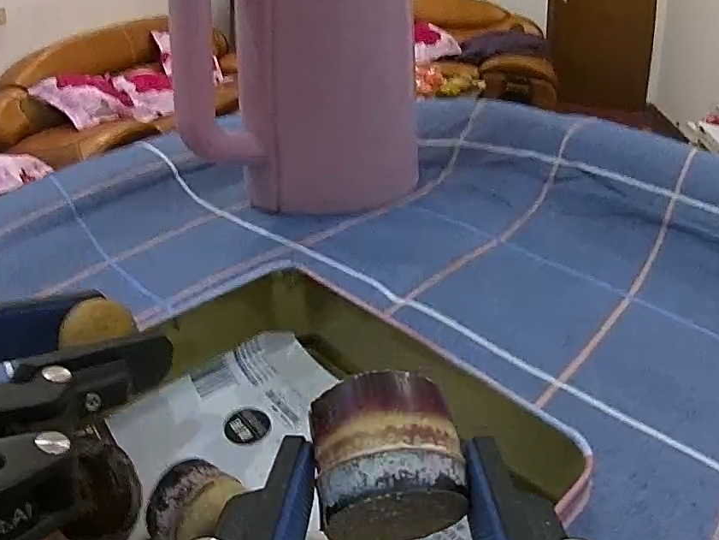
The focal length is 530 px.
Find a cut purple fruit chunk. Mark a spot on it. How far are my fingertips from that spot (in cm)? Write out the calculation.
Where the fingertips would meet: at (388, 459), depth ≈ 12.9 cm
Cut purple fruit chunk: at (389, 467), depth ≈ 10.2 cm
Ahead = object depth - fingertip depth = 10.2 - 12.9 = -2.7 cm
Right of the fingertips ≈ 0.0 cm
Down from the fingertips ≈ -0.6 cm
Straight-line distance = sqrt(ahead^2 + right^2 + down^2) = sqrt((-2.7)^2 + 0.0^2 + (-0.6)^2) = 2.8 cm
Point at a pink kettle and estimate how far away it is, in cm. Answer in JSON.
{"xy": [319, 61], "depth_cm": 30.8}
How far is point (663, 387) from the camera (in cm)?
21.5
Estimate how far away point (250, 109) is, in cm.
33.1
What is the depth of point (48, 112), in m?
1.892
